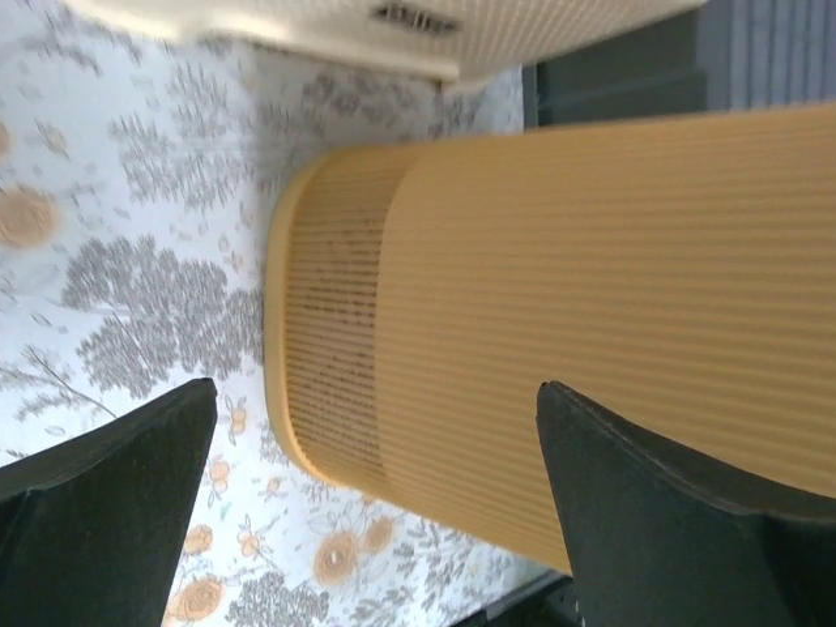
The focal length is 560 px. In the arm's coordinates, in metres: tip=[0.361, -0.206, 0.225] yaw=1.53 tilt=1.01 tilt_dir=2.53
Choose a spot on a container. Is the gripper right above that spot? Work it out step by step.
Container: pixel (639, 302)
Where the gripper would land: (129, 330)
Offset right in the picture ≈ 0.103 m
Offset up in the picture ≈ 0.021 m
Picture right, in the arm's axes = (cos(yaw), sin(yaw)) = (cos(1.53), sin(1.53)) = (0.041, 0.999)
Picture up, in the arm's axes = (-sin(yaw), cos(yaw)) = (-0.999, 0.041)
Move = offset right * picture right + offset up * picture up = 0.103 * (0.041, 0.999) + 0.021 * (-0.999, 0.041) = (-0.017, 0.104) m
Target = tip + move = (0.361, -0.206) + (-0.017, 0.104) = (0.344, -0.102) m
Length of the move = sqrt((-0.017)^2 + 0.104^2) = 0.105 m
Lined up (within 0.02 m)? 0.105 >= 0.02, so no
